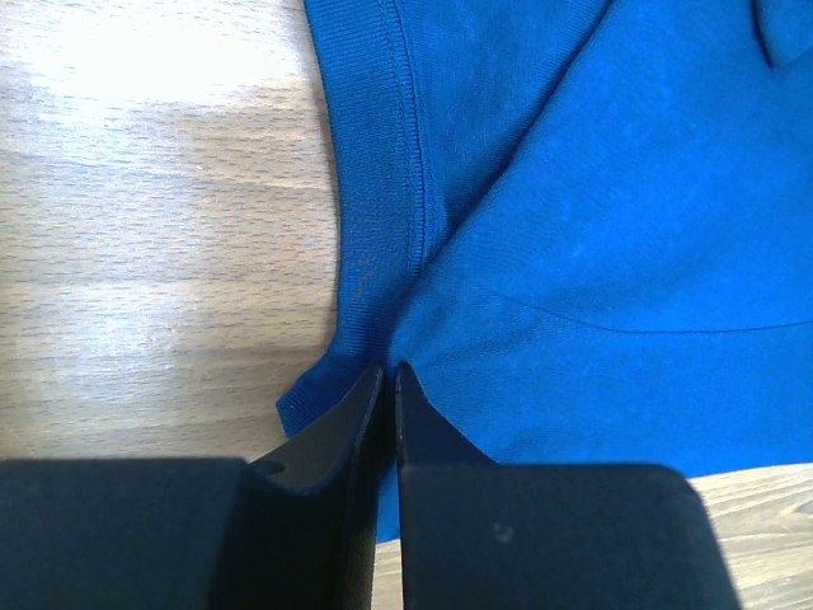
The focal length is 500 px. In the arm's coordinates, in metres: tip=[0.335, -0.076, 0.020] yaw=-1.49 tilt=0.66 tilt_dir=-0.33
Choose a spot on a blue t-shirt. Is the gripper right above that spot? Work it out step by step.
Blue t-shirt: pixel (577, 177)
Spot straight below the gripper: (383, 366)
Error right in the picture ≈ 0.058 m
Error up in the picture ≈ 0.057 m
Picture right, in the arm's axes = (cos(yaw), sin(yaw)) = (cos(-1.49), sin(-1.49)) = (0.081, -0.997)
Picture up, in the arm's axes = (-sin(yaw), cos(yaw)) = (0.997, 0.081)
Move = error right * picture right + error up * picture up = 0.058 * (0.081, -0.997) + 0.057 * (0.997, 0.081) = (0.062, -0.053) m
New position = tip + move = (0.335, -0.076) + (0.062, -0.053) = (0.397, -0.129) m
Length of the move = sqrt(0.062^2 + (-0.053)^2) = 0.082 m
Lined up (within 0.02 m)? 0.082 >= 0.02, so no
